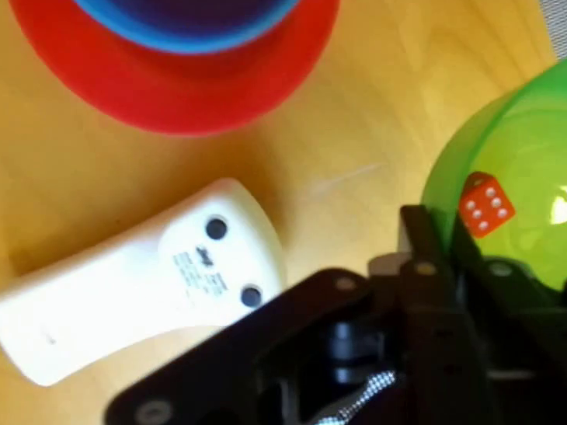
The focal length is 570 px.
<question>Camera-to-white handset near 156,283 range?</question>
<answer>0.248m</answer>
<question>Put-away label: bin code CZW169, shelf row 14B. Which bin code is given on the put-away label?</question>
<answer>CZW169</answer>
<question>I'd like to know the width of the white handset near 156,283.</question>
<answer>0.049m</answer>
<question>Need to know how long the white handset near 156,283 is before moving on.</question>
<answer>0.133m</answer>
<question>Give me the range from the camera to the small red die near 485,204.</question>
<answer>0.196m</answer>
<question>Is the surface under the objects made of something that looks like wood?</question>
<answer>Yes, it looks like wood.</answer>
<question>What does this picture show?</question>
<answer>A black gripper at the edge of a green container with a die in it, above a wooden surface that also holds a white handset-like object and a blue round item on a red one.</answer>
